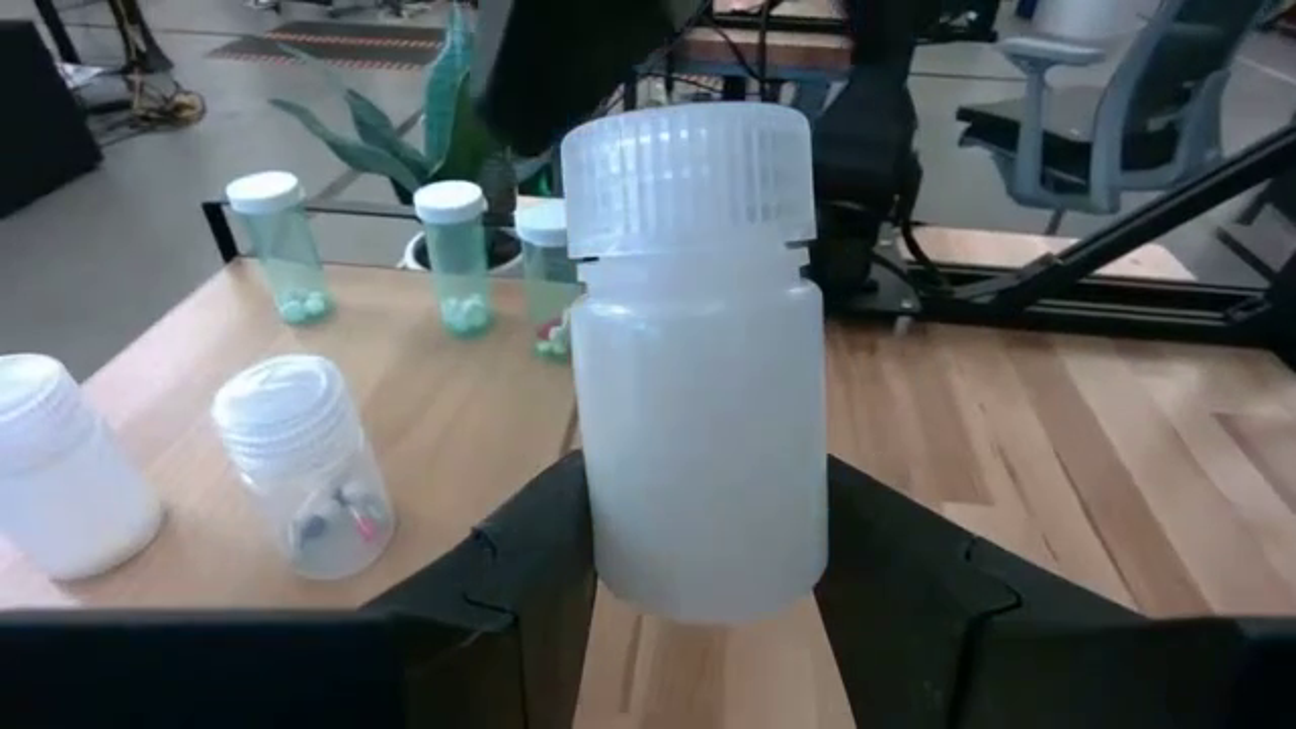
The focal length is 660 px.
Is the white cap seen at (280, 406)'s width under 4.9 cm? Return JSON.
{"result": true}
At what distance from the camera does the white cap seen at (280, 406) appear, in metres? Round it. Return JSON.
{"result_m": 0.19}
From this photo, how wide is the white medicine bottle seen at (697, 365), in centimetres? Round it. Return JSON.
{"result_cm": 3}
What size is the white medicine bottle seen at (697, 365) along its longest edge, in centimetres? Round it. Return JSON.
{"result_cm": 7}
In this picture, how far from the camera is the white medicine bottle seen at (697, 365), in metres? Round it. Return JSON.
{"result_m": 0.08}
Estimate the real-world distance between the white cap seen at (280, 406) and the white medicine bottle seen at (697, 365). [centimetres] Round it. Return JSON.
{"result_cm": 15}
